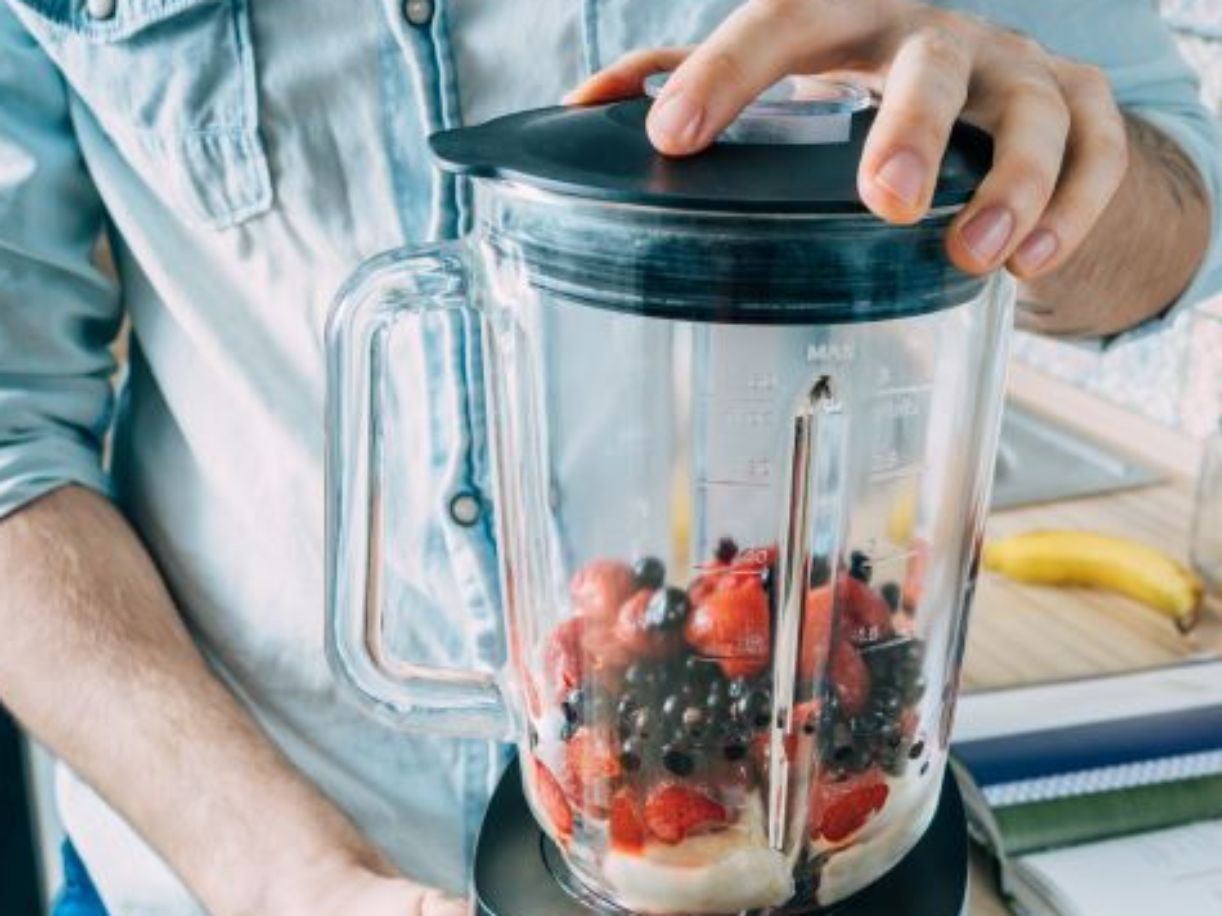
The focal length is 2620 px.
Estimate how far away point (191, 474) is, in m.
1.079
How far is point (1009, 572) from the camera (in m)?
1.424
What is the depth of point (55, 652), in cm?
100.4
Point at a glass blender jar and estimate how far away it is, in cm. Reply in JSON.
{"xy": [675, 495], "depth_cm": 75.0}
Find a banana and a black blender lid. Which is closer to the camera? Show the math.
Banana: at (1099, 569), depth: about 140.2 cm
Black blender lid: at (721, 176), depth: about 66.1 cm
Depths: 66.1 < 140.2
Answer: black blender lid
